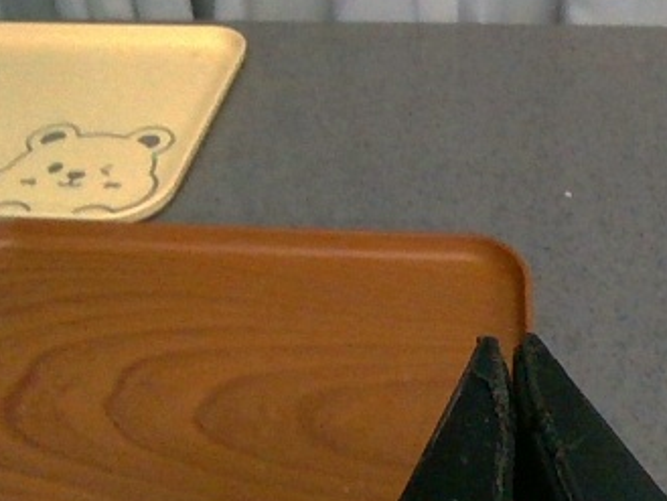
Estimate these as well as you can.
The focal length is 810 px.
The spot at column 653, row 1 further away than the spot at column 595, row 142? yes
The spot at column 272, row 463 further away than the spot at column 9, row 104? no
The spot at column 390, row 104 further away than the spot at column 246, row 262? yes
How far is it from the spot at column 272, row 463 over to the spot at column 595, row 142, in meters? About 0.289 m apart.
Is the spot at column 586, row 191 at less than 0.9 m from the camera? yes
